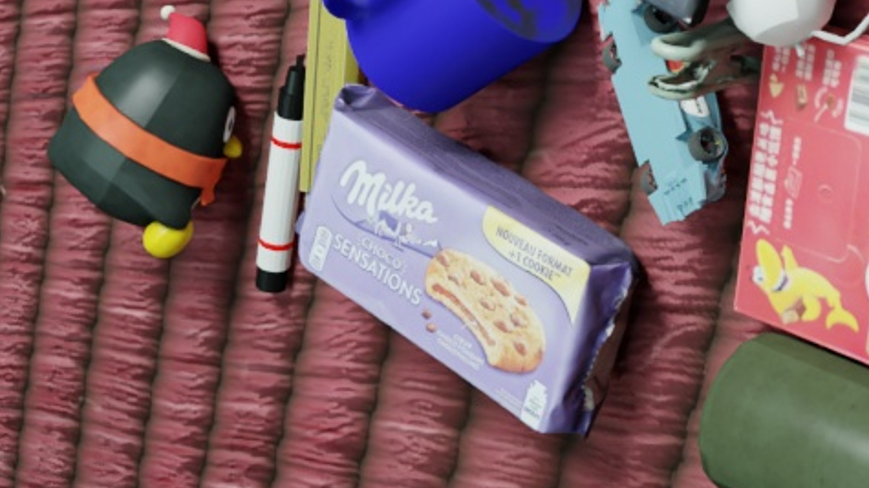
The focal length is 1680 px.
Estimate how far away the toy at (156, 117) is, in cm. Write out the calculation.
Endpoints: (204, 25), (66, 180)
Physical span ≈ 12.0 cm
Apparent span = √((204 − 66)² + (180 − 25)²) = 208 px
Distance = focal length × physical span / apparent span = 1680 × 12.0 / 208 = 96.9 cm
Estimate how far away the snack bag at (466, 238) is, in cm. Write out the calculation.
Endpoints: (316, 168), (615, 356)
Physical span ≈ 17.6 cm
Apparent span = √((615 − 316)² + (356 − 168)²) = 353 px
Distance = focal length × physical span / apparent span = 1680 × 17.6 / 353 = 83.8 cm
